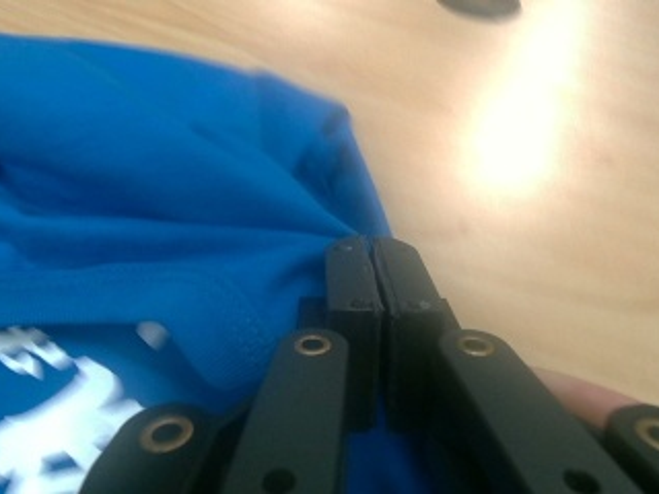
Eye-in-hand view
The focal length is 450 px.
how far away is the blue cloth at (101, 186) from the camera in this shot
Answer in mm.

131 millimeters

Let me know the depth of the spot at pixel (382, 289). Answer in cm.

8.7 centimeters

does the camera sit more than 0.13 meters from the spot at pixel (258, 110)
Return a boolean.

true

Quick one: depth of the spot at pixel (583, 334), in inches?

5.3 inches

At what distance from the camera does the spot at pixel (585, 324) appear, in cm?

13.6 centimeters

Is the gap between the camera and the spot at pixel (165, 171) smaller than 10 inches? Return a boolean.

true

